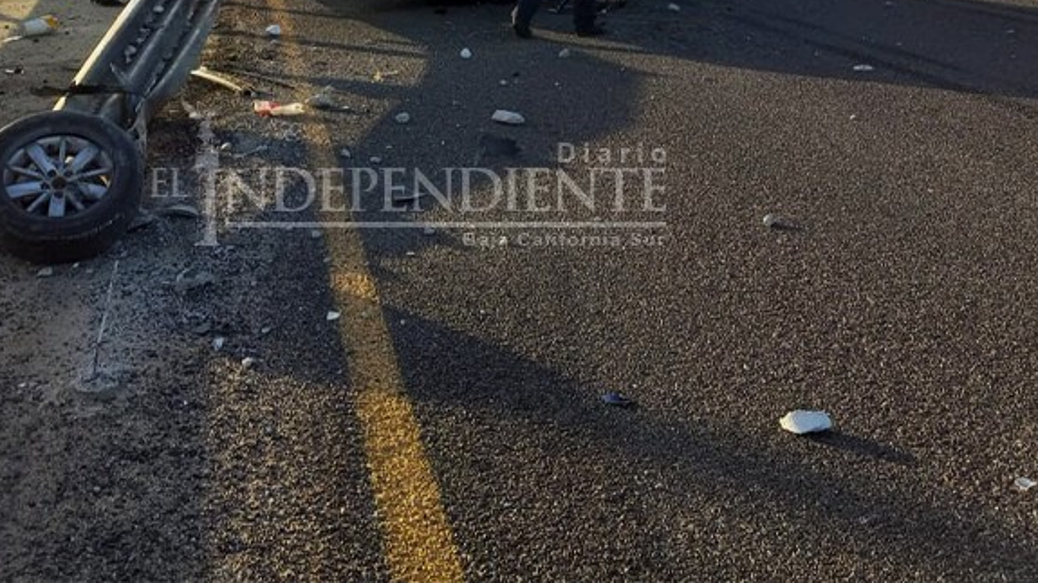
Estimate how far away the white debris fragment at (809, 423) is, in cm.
354.5
